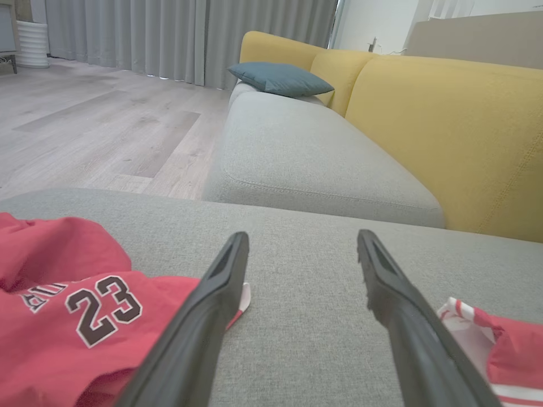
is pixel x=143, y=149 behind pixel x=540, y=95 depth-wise Yep.
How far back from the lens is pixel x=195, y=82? 3.43 m.
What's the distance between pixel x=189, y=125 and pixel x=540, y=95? 1.83 m.
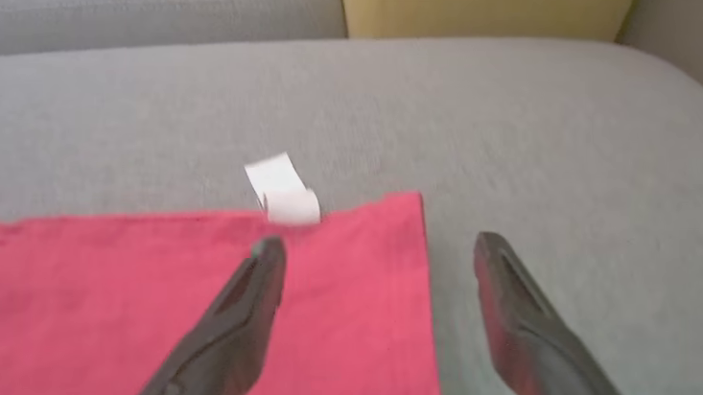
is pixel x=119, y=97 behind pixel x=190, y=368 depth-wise Yep.
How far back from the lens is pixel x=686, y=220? 0.25 m.
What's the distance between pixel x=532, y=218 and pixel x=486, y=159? 0.05 m.
